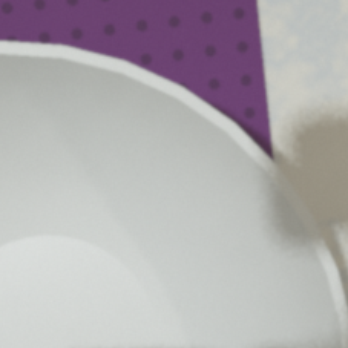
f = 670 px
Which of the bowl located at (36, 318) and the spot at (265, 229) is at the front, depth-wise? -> The spot at (265, 229) is the nearer one.
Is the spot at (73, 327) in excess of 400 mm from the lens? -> No
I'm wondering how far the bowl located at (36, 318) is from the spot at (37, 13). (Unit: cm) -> Approximately 10.4 cm.
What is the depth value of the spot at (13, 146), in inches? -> Roughly 8.3 in from the viewpoint.
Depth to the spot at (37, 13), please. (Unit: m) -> Its depth is about 0.235 m.
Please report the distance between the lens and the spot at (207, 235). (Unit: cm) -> About 21.5 cm.
